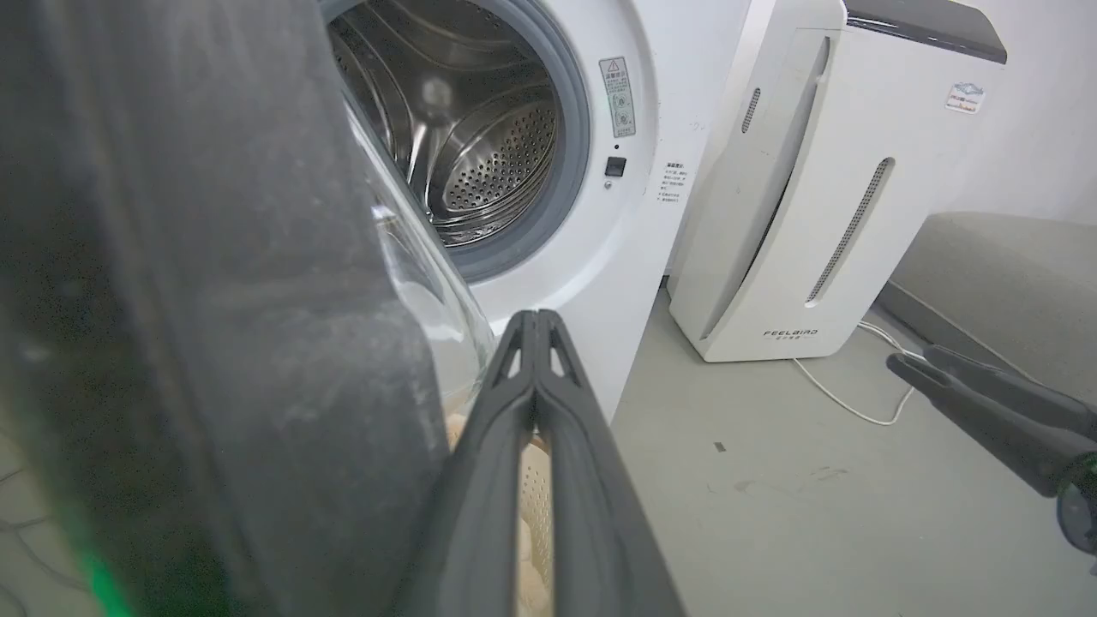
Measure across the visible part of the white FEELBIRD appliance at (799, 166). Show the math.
True size ~ 41.5 cm
Opposite edges: (729, 136), (924, 221)
Apparent size = sqrt((924 - 729)**2 + (221 - 136)**2) = 213 px
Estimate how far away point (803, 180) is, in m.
0.69
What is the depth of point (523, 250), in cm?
52.5
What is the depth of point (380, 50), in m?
0.68
